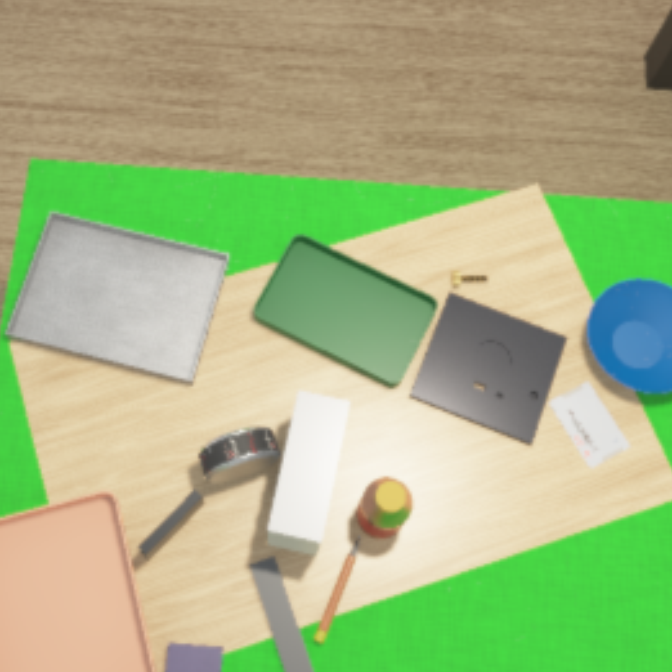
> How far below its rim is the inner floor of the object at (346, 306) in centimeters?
2.0
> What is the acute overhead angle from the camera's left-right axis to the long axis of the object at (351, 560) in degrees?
68
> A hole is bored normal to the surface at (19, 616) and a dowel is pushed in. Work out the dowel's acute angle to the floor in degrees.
90
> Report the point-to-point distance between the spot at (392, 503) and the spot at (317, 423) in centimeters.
11.2
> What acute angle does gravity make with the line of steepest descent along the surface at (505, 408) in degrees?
89
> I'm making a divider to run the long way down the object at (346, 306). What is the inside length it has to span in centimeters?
18.6
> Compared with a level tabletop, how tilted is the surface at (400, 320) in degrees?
0
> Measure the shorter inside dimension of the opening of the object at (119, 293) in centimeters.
15.8
